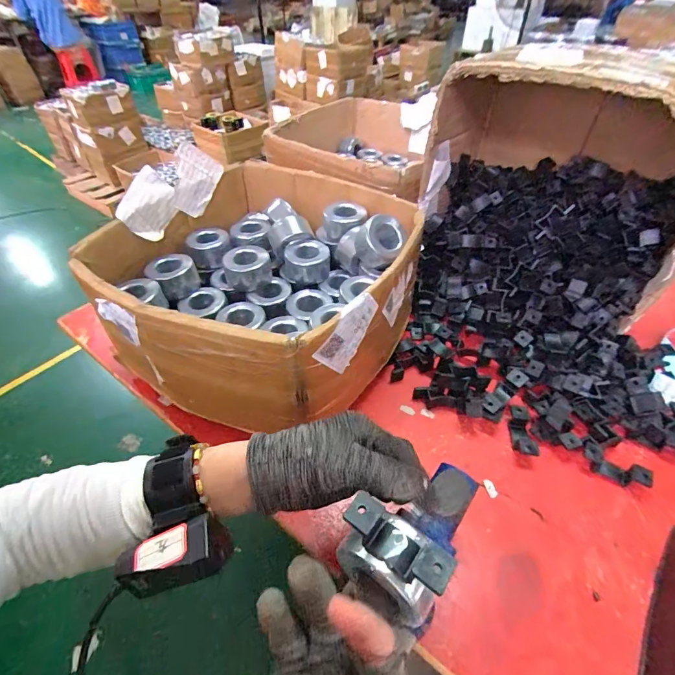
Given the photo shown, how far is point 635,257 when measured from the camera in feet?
1.640

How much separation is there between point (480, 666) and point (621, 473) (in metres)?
0.253

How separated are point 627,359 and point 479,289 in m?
0.205

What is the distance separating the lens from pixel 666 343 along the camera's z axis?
20.63 inches

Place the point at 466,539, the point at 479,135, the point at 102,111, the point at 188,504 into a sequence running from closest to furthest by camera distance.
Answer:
the point at 188,504
the point at 466,539
the point at 479,135
the point at 102,111

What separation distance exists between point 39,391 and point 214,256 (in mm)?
1345

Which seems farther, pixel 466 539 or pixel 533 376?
pixel 533 376

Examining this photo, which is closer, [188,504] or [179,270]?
[188,504]

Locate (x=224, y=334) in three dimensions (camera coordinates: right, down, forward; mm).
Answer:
(-99, -3, 330)

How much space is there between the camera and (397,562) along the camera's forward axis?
0.216 meters

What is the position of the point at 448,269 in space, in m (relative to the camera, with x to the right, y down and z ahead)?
(0.171, -0.104, 0.581)

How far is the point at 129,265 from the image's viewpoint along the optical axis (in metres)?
0.496

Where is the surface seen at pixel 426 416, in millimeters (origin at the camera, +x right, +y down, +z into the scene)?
(112, 99, 473)

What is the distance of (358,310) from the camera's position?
13.97 inches

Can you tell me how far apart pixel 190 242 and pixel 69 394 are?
130.2cm

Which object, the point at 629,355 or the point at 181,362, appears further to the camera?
the point at 629,355

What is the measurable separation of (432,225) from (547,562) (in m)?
0.468

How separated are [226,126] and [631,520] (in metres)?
2.335

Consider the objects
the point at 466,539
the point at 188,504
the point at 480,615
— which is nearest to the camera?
the point at 188,504

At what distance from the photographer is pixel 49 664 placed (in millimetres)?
396

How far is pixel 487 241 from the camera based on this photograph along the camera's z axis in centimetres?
57.6

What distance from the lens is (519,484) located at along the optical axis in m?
0.412

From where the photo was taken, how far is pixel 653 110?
19.95 inches
